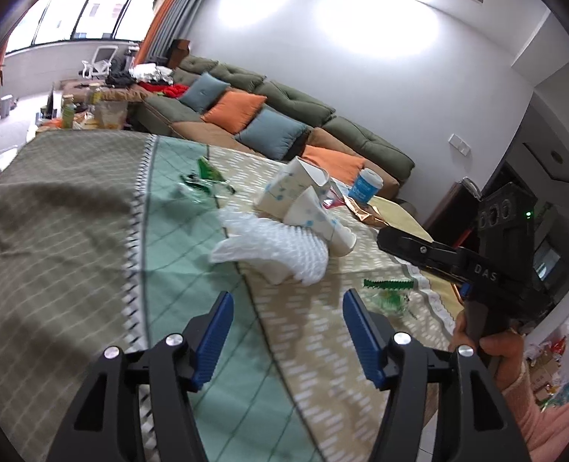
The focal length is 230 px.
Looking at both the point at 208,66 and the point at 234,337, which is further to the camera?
the point at 208,66

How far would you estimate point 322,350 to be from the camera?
157mm

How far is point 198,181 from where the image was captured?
21.1cm

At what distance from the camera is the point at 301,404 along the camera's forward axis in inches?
4.54

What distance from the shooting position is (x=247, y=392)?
109mm

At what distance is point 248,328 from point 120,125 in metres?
1.073

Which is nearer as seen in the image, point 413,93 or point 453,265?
point 453,265

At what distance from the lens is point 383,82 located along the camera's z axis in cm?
135.1

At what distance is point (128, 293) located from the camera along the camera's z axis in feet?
0.385

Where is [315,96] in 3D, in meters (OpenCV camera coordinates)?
(0.246, -1.112, 1.650)

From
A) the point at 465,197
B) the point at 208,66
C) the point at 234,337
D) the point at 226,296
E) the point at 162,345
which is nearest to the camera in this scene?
the point at 162,345

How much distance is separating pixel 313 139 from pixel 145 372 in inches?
61.11

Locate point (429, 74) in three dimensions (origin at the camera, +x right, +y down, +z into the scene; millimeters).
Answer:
(1062, -1176, 1151)

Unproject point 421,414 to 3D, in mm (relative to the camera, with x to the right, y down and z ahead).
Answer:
(36, 49, 38)

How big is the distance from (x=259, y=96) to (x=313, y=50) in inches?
27.74

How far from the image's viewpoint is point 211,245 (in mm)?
189

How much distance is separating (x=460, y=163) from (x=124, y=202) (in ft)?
5.963

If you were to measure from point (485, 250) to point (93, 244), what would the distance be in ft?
1.111

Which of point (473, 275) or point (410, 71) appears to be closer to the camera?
point (473, 275)

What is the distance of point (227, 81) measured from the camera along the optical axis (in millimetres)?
1759

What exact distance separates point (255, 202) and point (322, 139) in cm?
130.6

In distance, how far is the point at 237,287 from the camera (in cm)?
16.8

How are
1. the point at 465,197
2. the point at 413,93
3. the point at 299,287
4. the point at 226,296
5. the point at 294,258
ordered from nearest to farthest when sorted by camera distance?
the point at 226,296 → the point at 294,258 → the point at 299,287 → the point at 465,197 → the point at 413,93
